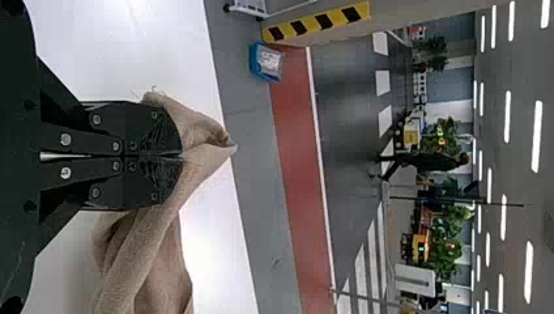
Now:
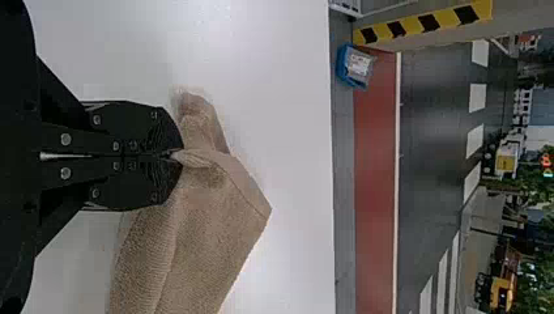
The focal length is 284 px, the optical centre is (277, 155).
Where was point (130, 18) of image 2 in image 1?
[44, 46]
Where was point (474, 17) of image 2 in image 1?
[358, 17]
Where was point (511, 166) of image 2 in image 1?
[416, 139]
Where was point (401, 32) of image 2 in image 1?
[303, 29]
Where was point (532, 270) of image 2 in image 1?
[441, 223]
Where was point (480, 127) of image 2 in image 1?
[388, 108]
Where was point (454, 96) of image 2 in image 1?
[362, 82]
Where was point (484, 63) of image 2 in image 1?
[384, 52]
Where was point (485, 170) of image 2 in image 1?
[397, 145]
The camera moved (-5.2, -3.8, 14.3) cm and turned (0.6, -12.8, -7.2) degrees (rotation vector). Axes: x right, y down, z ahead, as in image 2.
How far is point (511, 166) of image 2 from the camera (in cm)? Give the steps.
In image 1: (416, 139)
Lens distortion: small
With the camera's turn undone = (416, 139) rotated by (-0.6, 12.8, 7.2) degrees = (507, 164)
Disparity in x = 507 - 511 = -4 px, too small to triangulate
Depth by eye ≈ 681.5 cm
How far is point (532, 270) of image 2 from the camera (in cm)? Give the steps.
In image 1: (441, 223)
Lens distortion: small
With the camera's turn undone = (441, 223) rotated by (-0.6, 12.8, 7.2) degrees = (528, 267)
Disparity in x = 528 - 532 = -4 px, too small to triangulate
Depth by eye ≈ 925.1 cm
